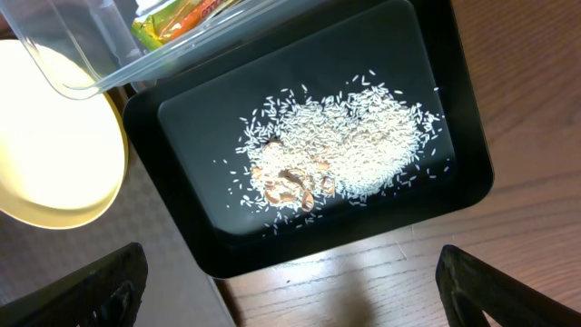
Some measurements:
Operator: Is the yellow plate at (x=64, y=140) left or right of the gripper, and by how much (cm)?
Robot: 23.1 cm left
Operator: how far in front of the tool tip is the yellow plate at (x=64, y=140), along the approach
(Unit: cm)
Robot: about 20.8 cm
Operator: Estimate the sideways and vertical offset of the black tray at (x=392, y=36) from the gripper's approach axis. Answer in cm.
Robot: 8.6 cm right and 6.5 cm up
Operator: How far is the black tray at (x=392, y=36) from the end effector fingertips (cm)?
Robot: about 22.2 cm
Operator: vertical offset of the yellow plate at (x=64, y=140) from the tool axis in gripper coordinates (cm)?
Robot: 3.3 cm down
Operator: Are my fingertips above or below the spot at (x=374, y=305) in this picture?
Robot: above
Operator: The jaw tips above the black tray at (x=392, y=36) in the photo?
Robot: no
